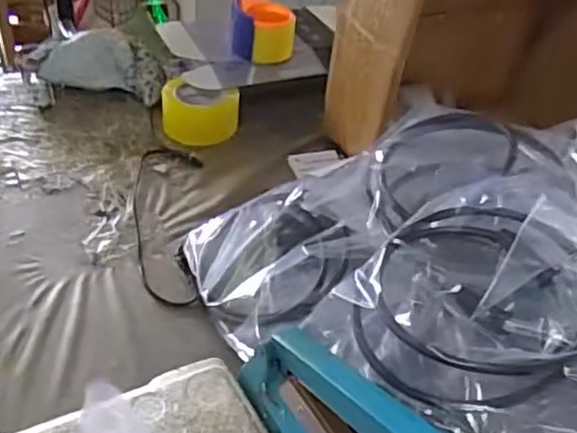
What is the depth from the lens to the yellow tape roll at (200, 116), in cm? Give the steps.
Edge pixels: (161, 112), (239, 112)
Physical size parallel to the image plane ≈ 12.2 cm
Size in the image = 239 - 161 = 78 px
Focal length ≈ 650 px
Distance from the camera = focal length · physical size / size in the image = 650 · 12.2 / 78 = 101.7 cm
